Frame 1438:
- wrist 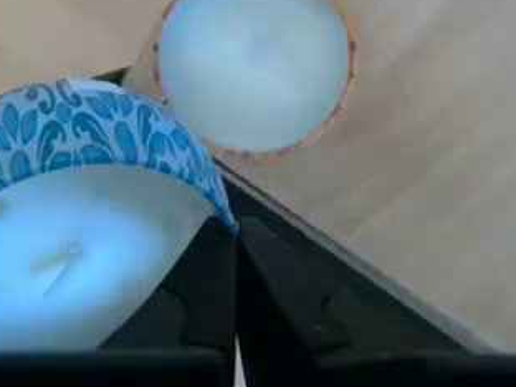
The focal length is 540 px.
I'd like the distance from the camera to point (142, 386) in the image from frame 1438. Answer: Roughly 35 millimetres
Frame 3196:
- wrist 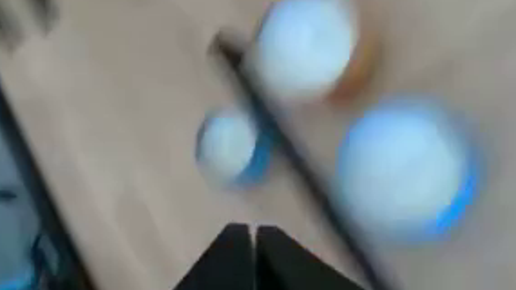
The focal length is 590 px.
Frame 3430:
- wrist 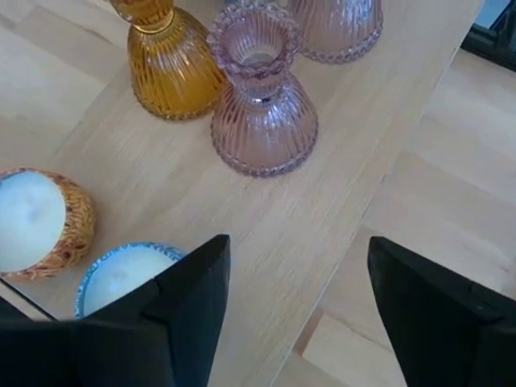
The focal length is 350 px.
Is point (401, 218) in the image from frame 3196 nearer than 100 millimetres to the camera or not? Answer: No
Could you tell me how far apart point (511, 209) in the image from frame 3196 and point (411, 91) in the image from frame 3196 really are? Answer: Roughly 74 millimetres
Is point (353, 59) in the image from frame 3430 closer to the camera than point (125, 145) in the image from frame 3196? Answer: Yes
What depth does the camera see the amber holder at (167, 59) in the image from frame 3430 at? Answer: Roughly 203 millimetres
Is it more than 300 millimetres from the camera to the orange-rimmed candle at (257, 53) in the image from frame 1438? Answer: No
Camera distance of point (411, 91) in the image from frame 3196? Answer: Roughly 310 millimetres
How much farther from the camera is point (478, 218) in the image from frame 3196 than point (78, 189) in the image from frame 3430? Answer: 86 millimetres
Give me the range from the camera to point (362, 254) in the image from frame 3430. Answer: Roughly 347 millimetres
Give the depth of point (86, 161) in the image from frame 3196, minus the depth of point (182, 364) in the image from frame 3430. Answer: 536 millimetres
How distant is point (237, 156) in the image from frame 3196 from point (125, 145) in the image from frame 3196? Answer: Roughly 149 millimetres
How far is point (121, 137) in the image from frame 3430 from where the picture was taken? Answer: Roughly 235 millimetres
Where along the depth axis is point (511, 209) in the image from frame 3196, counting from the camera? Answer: Roughly 284 millimetres
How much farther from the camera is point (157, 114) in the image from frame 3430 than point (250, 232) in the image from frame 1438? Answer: 137 millimetres
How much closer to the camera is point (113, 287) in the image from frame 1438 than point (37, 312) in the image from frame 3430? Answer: 99 millimetres
